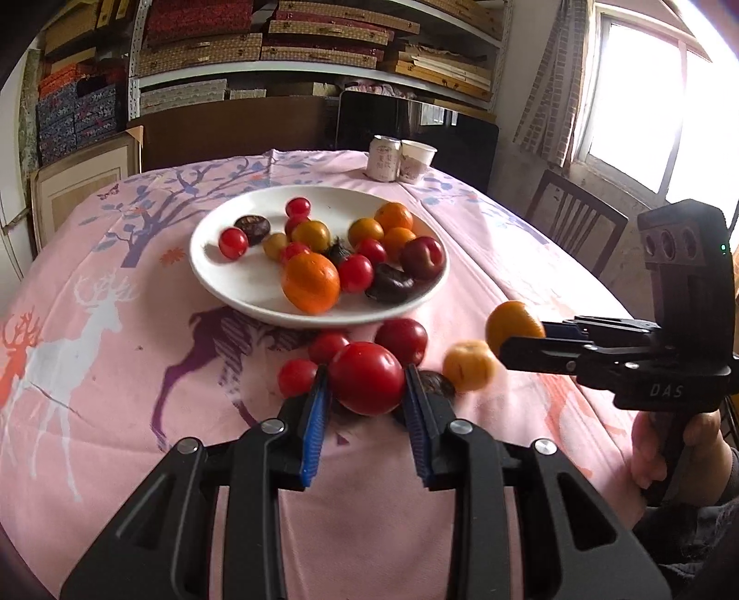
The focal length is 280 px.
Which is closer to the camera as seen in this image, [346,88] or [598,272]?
[598,272]

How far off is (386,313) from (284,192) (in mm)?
246

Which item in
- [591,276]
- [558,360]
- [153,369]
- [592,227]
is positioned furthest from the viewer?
[592,227]

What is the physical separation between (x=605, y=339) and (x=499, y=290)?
16.4cm

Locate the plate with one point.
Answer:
(221,282)

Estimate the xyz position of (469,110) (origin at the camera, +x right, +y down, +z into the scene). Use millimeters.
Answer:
(591, -1094, 1255)

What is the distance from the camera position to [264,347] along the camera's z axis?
0.20 m

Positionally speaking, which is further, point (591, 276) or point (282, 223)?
point (591, 276)

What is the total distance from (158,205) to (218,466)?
46.2cm

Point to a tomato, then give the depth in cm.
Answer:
(366, 377), 10.3 cm

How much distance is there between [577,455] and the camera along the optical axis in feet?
0.48

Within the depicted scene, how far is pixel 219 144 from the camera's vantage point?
3.077ft

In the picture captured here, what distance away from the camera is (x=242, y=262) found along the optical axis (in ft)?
0.84

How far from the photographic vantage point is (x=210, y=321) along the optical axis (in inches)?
8.13

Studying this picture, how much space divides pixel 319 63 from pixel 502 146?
1.14 metres

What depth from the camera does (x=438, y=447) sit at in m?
0.07

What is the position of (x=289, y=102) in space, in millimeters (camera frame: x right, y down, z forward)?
(-321, -856, 956)

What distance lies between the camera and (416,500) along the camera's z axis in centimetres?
13.0

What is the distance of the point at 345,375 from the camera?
10.5 cm

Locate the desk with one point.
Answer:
[115, 369]
